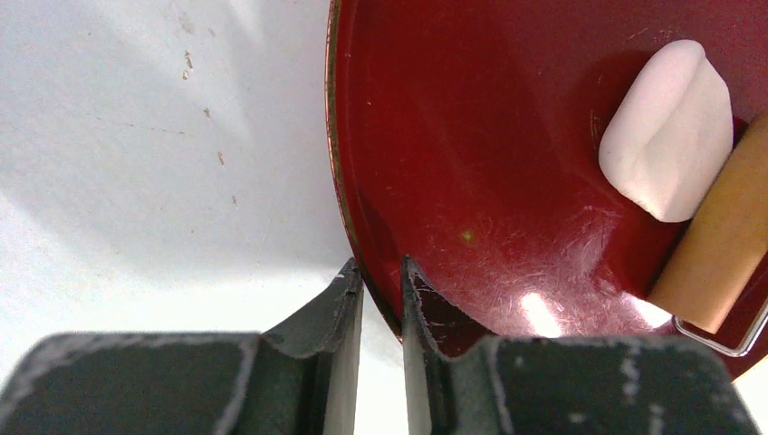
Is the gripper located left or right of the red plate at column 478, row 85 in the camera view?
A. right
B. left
B
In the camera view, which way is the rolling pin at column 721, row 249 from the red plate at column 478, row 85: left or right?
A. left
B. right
B
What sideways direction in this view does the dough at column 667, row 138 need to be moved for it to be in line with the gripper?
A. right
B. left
B
